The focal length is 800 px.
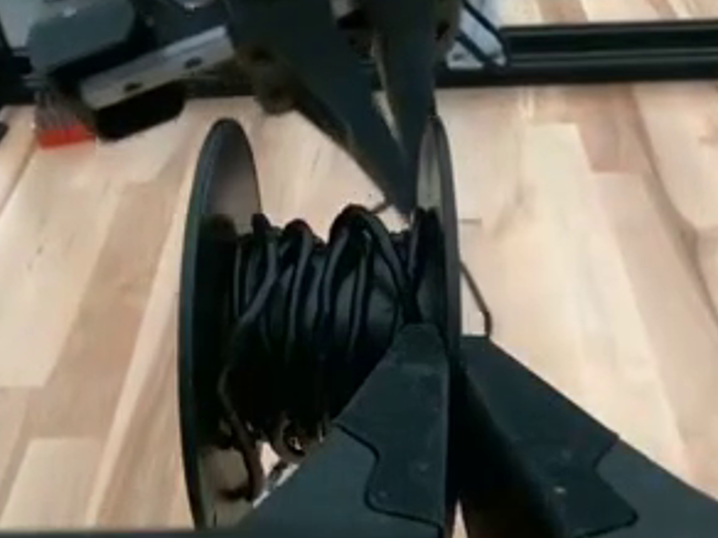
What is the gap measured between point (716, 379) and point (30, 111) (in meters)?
0.576

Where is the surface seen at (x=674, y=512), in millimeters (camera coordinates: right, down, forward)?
(24, 19, 61)

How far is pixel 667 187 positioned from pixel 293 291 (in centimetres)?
50.3

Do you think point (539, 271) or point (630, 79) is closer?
point (539, 271)

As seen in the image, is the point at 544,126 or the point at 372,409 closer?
the point at 372,409

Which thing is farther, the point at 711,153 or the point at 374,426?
the point at 711,153

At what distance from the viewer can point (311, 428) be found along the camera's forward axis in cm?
12.3

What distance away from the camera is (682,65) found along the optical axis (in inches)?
25.91

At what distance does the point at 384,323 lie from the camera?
121 mm

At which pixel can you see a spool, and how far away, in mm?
(301, 335), 122 mm

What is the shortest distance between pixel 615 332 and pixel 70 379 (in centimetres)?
32.4

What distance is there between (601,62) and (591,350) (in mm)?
306

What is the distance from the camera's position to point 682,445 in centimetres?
41.7

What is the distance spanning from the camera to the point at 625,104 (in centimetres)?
64.2

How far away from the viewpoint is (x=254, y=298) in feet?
0.410

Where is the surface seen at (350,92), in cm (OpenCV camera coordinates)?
(-0.2, -5.0, 22.4)

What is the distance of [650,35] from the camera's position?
27.21 inches

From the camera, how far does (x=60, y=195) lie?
60.0 centimetres
